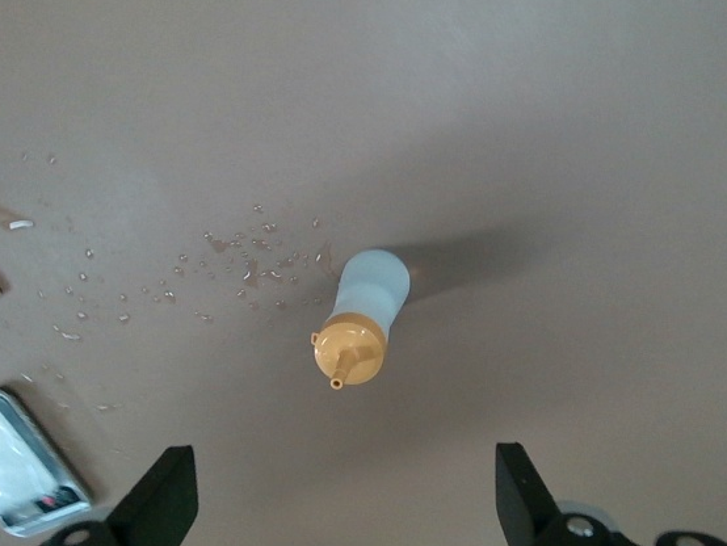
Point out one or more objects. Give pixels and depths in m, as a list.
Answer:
- scale [12,467]: 0.651 m
- sauce bottle [365,316]: 0.390 m

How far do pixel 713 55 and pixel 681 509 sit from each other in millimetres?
486

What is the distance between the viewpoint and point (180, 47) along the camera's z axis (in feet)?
1.578

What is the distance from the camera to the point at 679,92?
1.397 ft

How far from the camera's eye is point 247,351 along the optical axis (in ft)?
1.921

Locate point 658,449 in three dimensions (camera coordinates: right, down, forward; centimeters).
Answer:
(32.5, 19.5, 54.7)

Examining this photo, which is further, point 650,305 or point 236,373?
point 236,373

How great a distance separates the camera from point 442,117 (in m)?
0.465

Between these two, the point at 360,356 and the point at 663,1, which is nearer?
the point at 360,356

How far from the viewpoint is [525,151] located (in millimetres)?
463

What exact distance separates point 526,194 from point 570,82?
0.347 feet

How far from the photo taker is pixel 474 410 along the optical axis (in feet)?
1.855

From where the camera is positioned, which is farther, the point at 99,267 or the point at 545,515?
the point at 99,267

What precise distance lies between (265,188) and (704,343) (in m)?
0.470

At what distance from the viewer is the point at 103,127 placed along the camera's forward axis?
52.1 cm

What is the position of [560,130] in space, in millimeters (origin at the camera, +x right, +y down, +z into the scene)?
(180, -129, 452)

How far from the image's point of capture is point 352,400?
587mm

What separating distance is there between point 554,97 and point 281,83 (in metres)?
0.251
